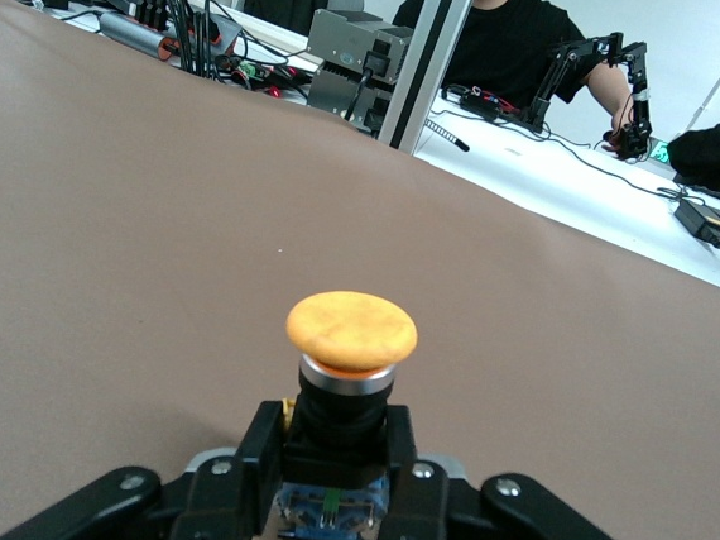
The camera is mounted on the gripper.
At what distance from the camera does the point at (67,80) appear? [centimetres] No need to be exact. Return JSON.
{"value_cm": 46}

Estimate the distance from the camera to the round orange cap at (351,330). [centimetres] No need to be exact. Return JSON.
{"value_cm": 14}

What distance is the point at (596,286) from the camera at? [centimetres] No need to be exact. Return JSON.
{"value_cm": 43}

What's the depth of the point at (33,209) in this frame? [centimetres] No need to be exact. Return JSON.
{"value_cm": 27}

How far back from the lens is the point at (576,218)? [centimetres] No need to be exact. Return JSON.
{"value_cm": 60}

